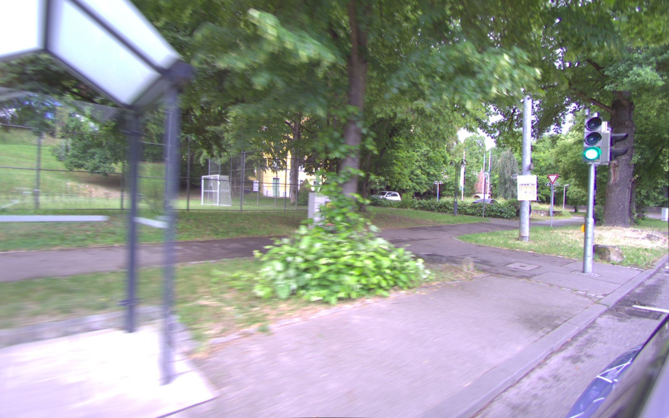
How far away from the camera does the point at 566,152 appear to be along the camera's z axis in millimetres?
27096

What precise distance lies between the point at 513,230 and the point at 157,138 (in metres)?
15.1

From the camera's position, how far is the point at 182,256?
24.3 ft

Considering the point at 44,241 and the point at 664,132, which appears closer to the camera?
the point at 44,241

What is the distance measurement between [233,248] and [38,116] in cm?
7883

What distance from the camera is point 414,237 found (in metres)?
12.4

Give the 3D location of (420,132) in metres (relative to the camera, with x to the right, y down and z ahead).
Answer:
(3.44, -2.66, 13.17)

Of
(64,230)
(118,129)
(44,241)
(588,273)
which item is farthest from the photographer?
(118,129)

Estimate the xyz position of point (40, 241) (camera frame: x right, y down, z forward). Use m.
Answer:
(-6.63, 0.81, 7.93)

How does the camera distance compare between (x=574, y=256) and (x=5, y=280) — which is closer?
(x=5, y=280)

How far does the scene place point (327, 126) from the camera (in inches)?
233

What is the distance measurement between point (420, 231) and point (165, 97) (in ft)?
40.8

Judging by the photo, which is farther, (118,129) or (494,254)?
(118,129)

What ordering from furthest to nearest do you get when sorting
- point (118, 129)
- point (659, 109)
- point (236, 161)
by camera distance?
1. point (236, 161)
2. point (659, 109)
3. point (118, 129)

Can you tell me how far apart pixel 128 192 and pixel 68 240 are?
392 centimetres

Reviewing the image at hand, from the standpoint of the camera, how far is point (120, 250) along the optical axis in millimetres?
7775

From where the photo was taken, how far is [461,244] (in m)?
10.9

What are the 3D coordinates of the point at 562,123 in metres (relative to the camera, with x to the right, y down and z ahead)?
(13.69, -4.60, 20.37)

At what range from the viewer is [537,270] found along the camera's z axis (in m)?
7.47

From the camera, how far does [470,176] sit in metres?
66.4

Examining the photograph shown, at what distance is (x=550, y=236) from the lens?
13.1 meters

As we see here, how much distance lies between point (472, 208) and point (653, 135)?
39.4ft

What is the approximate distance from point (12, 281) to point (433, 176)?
178 feet
